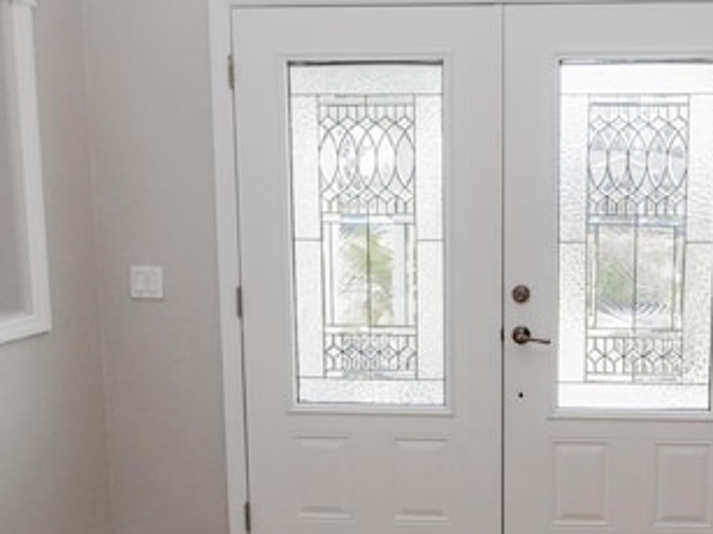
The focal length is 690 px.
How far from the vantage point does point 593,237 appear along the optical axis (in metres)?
2.29

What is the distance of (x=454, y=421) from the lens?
2.47 meters

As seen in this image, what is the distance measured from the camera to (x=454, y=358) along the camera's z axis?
2.44 meters

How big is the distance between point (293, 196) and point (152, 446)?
43.0 inches

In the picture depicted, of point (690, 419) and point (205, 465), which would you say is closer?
point (690, 419)

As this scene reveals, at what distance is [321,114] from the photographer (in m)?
2.53

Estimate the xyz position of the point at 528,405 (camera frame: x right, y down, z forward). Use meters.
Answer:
(0.62, 0.50, 2.39)

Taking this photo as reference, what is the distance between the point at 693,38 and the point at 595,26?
0.33 metres

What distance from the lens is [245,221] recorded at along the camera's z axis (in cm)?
261

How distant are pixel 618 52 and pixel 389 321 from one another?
4.05 ft

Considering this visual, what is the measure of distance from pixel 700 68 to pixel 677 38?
13cm

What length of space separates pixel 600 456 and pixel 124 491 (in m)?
1.80

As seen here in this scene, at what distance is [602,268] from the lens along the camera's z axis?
2.29 m

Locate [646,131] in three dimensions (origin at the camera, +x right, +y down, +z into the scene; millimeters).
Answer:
(996, -469, 2222)

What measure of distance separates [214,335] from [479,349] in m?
0.97

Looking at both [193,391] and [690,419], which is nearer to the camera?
[690,419]

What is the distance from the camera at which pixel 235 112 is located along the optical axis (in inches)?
101

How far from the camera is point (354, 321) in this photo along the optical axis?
256cm

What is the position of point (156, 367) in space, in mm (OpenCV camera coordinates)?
(-703, 380, 2750)

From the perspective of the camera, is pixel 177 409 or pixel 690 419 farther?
pixel 177 409

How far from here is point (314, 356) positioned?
103 inches
